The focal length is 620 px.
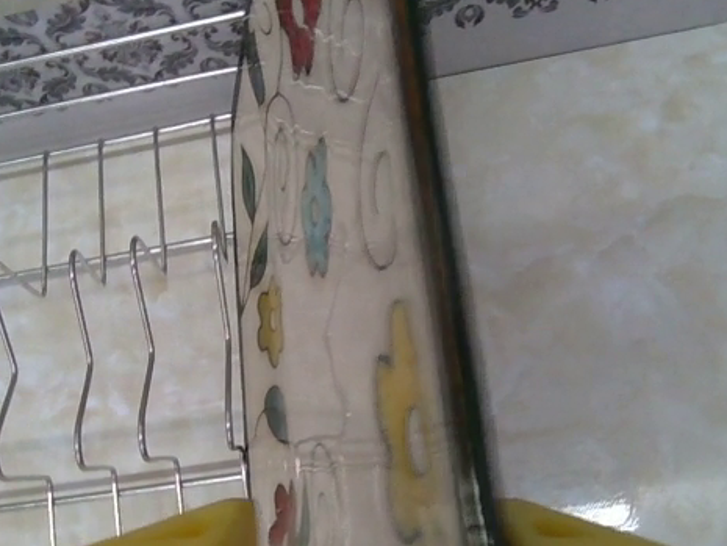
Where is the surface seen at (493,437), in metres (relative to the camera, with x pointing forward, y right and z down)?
(0.275, 0.059, 0.074)

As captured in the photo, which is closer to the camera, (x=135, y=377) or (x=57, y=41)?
(x=57, y=41)

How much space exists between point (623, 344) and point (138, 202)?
25.2 cm

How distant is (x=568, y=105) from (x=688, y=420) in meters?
0.16

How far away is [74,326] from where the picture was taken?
12.50 inches

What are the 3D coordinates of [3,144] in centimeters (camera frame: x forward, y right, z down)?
(32.4, -18.9, -6.7)

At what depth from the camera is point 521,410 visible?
276mm

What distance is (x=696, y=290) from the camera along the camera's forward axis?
0.28 metres

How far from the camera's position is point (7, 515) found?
0.980ft

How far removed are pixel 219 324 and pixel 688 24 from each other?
0.27 metres

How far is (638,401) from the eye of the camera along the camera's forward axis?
27.0 centimetres

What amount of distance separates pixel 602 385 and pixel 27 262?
299mm

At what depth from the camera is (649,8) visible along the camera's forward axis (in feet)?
0.95

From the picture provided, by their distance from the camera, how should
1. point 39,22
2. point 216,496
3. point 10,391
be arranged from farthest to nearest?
1. point 10,391
2. point 216,496
3. point 39,22

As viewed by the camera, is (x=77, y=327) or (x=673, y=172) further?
(x=77, y=327)

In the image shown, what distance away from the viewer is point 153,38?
0.881 ft

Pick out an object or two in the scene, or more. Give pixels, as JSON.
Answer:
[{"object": "plate", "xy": [354, 321]}]

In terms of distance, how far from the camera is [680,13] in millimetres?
294
